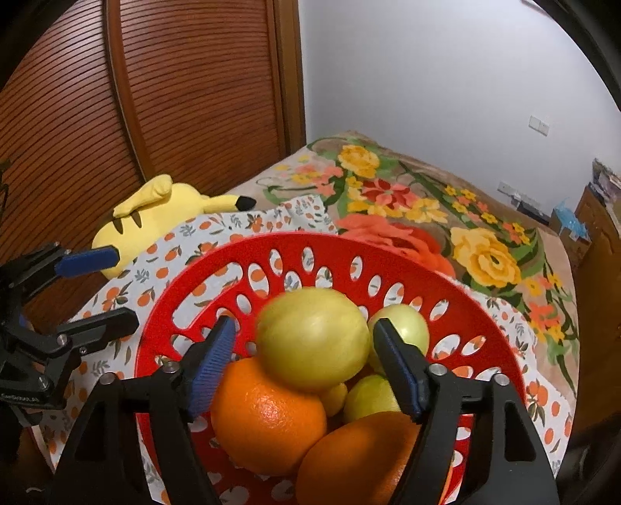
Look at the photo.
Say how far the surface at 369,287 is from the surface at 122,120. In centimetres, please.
About 83.6 cm.
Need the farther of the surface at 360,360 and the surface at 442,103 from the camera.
The surface at 442,103.
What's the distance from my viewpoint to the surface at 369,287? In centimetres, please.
About 20.3 cm.
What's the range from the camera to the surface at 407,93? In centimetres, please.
About 137.3 cm.
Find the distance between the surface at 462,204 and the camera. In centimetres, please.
About 84.3 cm.
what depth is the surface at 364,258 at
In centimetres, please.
About 19.4 cm.
